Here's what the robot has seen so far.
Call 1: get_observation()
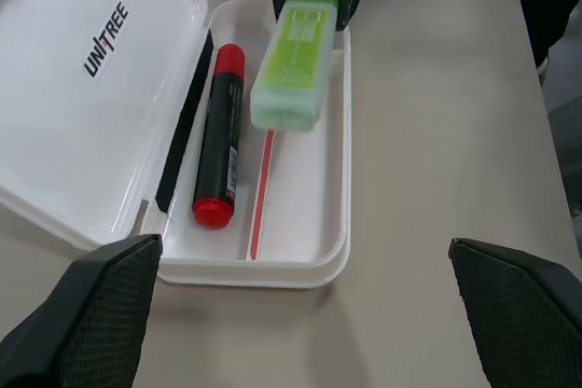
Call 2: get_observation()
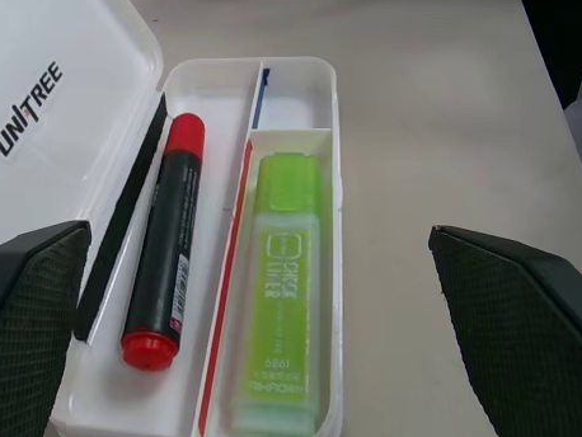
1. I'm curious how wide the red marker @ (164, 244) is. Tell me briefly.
Around 1.7 centimetres, I'd say.
